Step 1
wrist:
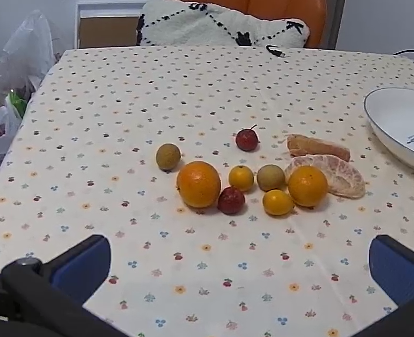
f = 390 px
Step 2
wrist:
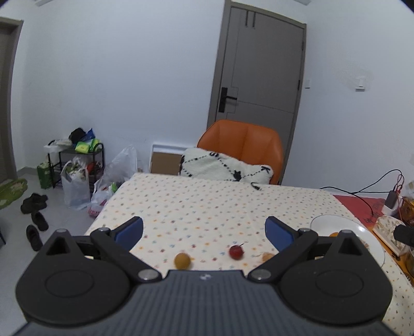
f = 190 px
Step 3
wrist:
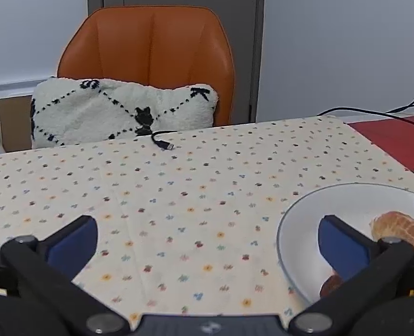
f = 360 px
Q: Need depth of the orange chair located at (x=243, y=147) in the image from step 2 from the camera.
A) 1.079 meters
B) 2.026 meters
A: A
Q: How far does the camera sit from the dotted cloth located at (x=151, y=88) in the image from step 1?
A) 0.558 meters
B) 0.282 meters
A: A
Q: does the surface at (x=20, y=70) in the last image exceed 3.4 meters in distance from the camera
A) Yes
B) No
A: B
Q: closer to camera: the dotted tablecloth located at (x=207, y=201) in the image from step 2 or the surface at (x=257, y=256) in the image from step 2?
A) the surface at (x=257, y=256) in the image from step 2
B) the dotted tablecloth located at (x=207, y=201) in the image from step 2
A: A
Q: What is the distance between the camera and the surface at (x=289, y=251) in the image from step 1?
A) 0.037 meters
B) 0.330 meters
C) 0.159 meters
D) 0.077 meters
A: B
